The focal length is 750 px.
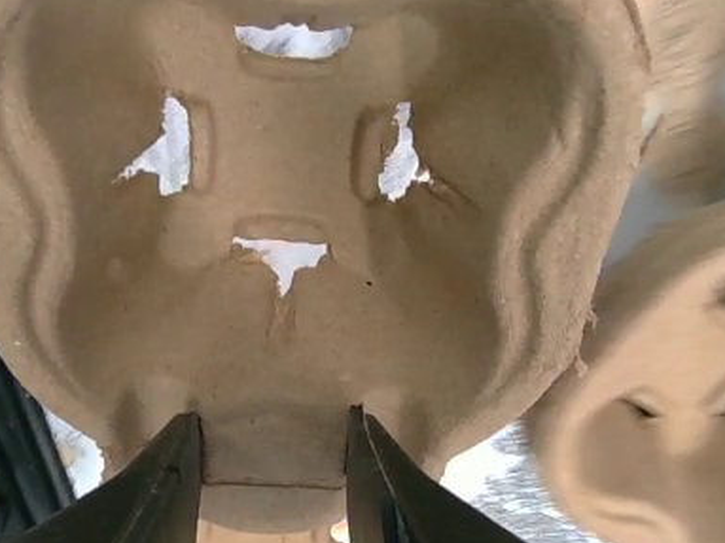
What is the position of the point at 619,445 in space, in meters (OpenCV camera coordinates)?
(0.078, 0.054, 0.234)

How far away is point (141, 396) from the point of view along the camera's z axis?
5.59 inches

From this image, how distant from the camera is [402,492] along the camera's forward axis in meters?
0.103

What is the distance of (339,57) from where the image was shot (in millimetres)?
148

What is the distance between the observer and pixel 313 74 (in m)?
0.149

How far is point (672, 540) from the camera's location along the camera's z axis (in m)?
0.225

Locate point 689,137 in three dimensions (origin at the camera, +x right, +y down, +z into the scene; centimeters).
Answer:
(10.3, -4.2, 25.0)

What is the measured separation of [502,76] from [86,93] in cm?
7.1

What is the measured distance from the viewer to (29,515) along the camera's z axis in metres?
0.082

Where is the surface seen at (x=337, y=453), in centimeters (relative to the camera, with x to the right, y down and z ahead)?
(-0.5, 3.7, 14.8)

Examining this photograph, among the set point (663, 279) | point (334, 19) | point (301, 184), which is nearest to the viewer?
point (334, 19)

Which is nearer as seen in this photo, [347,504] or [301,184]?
[347,504]

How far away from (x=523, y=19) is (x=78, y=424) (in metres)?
0.105

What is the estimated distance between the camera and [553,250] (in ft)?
0.419

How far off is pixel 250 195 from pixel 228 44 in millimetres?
34

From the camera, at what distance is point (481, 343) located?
5.60 inches

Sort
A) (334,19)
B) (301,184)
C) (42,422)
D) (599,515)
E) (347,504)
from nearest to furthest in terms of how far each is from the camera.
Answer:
1. (334,19)
2. (347,504)
3. (301,184)
4. (599,515)
5. (42,422)

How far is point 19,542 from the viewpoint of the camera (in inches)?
3.01

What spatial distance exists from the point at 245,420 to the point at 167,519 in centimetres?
3.9

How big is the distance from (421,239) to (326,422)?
0.141ft

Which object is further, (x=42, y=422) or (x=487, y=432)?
(x=42, y=422)

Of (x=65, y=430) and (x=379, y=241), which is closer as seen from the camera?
(x=379, y=241)
